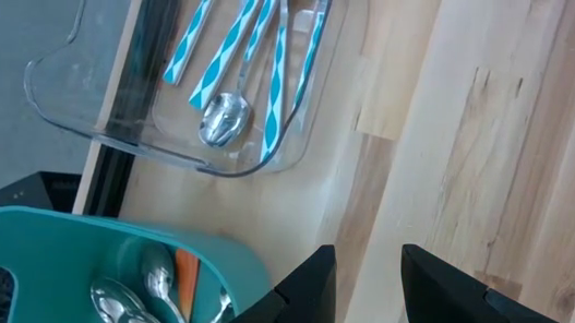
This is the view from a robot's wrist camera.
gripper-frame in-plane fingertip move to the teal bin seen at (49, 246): 220 mm left, 63 mm down
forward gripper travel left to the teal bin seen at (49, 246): 131 mm
